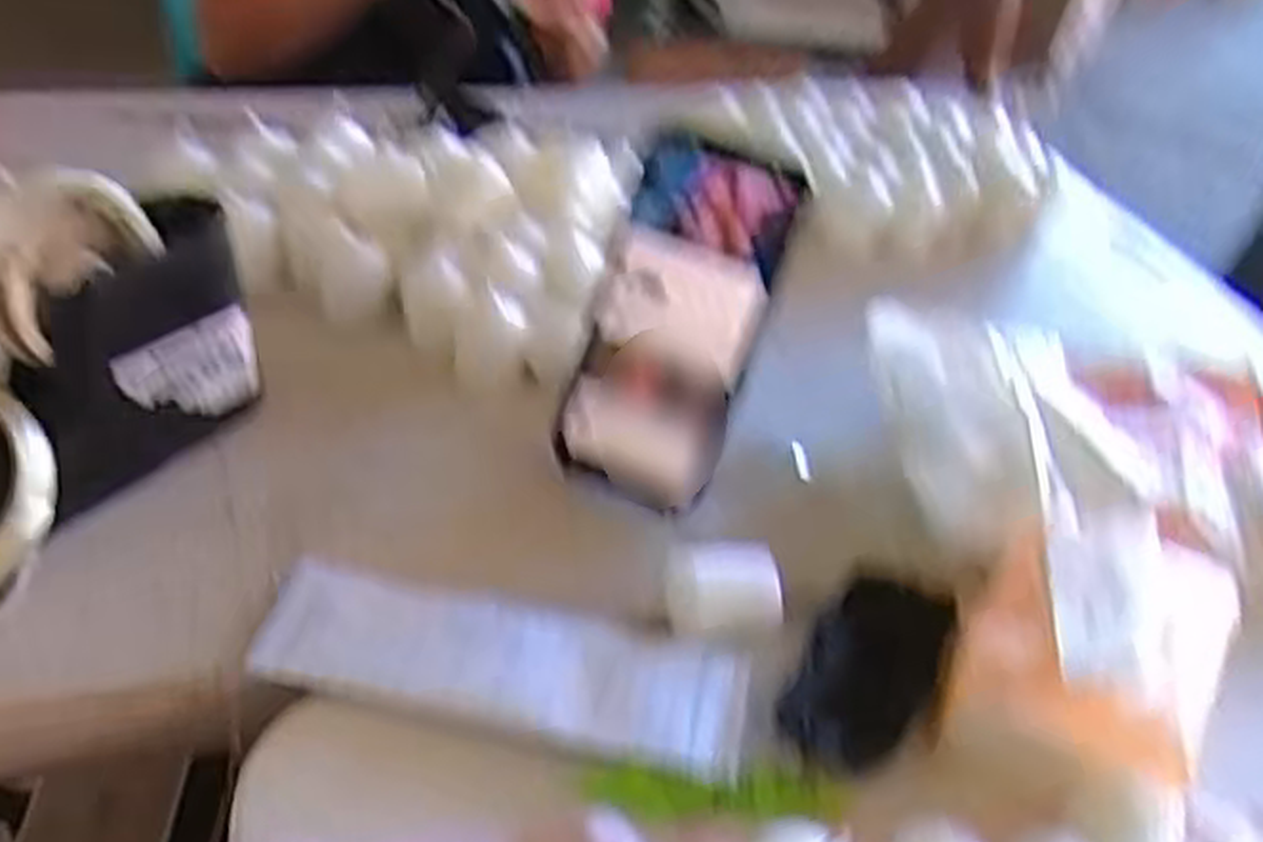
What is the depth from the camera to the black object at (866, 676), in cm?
49.5
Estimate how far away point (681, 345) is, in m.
0.53
